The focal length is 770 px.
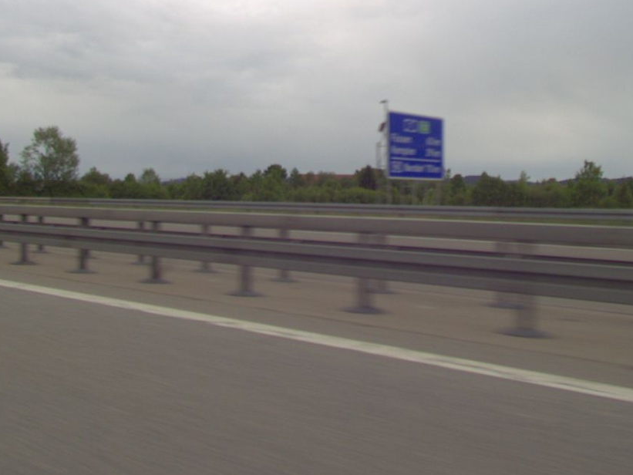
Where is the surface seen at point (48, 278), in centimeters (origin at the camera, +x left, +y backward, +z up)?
(414, -1205, -60)

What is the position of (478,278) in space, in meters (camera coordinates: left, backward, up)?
(-1.57, -7.49, -0.38)

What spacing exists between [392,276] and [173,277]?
608 cm

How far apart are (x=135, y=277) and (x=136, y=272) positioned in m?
1.41

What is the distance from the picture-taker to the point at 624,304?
21.0 ft

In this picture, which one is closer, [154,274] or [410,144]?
[154,274]

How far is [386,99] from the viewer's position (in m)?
29.1

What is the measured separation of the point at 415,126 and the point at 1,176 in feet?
150

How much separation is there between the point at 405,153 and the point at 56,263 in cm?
1646

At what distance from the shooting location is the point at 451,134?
3075cm

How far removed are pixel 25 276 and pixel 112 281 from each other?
5.01 ft

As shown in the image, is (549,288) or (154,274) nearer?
(549,288)

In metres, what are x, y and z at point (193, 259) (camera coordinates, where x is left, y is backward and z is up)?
(1.61, -10.30, -0.27)

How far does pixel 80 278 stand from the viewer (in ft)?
40.6

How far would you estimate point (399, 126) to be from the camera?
29148 millimetres

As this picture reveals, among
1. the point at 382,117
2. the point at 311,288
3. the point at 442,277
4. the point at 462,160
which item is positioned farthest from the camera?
the point at 462,160

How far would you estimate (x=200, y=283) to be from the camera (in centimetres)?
1228

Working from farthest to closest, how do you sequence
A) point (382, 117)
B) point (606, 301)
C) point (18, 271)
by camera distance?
1. point (382, 117)
2. point (18, 271)
3. point (606, 301)

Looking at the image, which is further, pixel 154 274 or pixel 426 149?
pixel 426 149

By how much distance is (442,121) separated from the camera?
103 feet

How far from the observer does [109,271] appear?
1434cm

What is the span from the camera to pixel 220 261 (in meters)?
9.91

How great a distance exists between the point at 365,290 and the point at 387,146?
1765 cm
